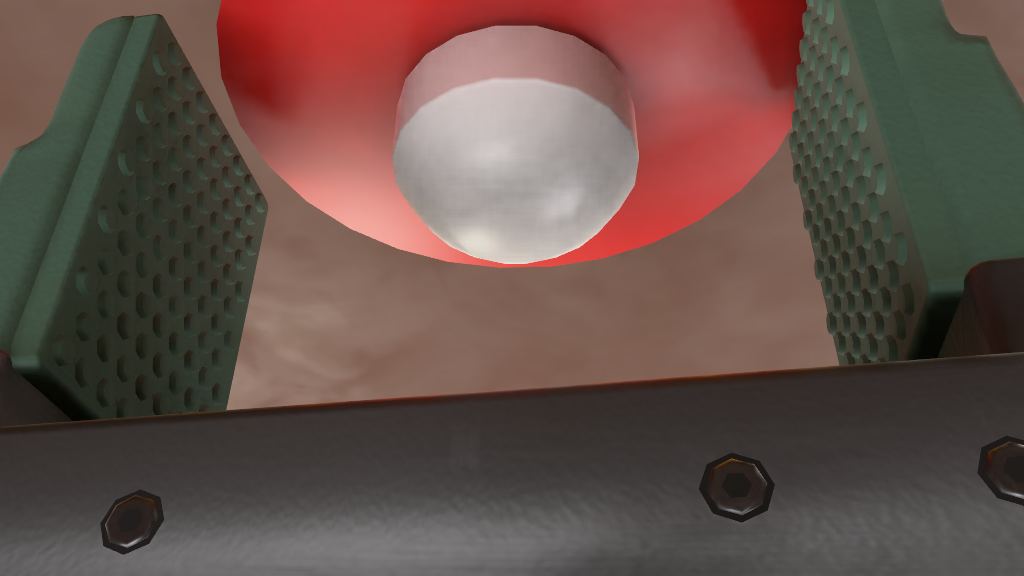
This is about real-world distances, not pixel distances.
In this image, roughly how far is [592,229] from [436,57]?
0.102 ft

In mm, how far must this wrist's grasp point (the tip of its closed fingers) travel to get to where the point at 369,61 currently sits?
18

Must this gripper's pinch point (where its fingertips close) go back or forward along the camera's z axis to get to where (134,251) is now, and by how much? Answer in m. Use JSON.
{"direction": "back", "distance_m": 0.023}

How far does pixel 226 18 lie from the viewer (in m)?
0.13

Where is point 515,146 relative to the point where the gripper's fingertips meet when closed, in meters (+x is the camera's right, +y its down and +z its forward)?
(0.002, 0.010, -0.012)

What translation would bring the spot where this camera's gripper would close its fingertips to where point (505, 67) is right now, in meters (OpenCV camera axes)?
(0.001, 0.000, -0.011)

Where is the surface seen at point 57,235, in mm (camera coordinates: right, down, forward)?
(-47, -5, 98)

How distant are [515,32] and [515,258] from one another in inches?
1.18

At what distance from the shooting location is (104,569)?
0.218 ft

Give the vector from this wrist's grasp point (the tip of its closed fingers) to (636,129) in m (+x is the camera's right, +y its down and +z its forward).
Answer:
(0.020, 0.004, 0.011)

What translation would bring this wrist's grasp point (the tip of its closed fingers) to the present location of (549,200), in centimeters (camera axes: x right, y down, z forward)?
(0.6, 1.7, -0.9)

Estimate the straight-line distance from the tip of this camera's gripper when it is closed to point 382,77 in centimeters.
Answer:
1.7

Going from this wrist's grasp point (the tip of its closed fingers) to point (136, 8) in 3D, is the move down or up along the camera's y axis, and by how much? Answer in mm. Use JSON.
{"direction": "up", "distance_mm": 31}

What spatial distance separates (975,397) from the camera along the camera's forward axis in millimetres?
64

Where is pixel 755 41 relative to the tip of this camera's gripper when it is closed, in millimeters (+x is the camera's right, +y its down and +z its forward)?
(35, -6, 1)

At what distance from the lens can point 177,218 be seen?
0.387 ft

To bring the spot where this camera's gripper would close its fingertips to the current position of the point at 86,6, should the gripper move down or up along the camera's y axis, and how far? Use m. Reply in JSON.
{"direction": "up", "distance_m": 0.032}

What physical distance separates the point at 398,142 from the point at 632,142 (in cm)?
3.1

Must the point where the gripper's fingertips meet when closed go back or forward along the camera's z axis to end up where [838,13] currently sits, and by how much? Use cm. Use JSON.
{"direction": "back", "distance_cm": 2.7}

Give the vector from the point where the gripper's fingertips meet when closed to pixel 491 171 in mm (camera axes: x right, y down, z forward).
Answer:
(-1, 13, -11)
